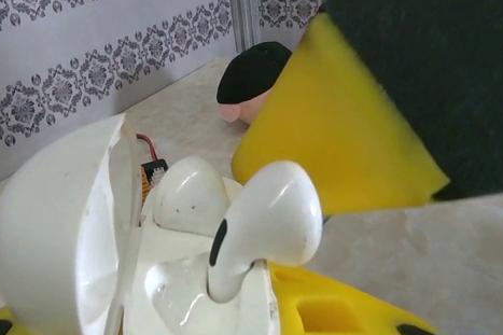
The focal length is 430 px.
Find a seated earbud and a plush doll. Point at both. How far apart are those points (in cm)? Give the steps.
Seated earbud: at (273, 221), depth ~ 5.9 cm
Plush doll: at (248, 79), depth ~ 49.9 cm
Offset in the image plane ~ 8.0 cm
Depth offset = 49.9 - 5.9 = 44.0 cm
Distance = sqrt(offset in the image plane**2 + depth offset**2) = sqrt(8.0**2 + 44.0**2) = 44.7 cm
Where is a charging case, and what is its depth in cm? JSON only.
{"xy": [88, 269], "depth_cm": 5.1}
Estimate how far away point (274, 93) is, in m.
0.078
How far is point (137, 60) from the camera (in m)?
0.655
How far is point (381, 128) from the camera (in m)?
0.063
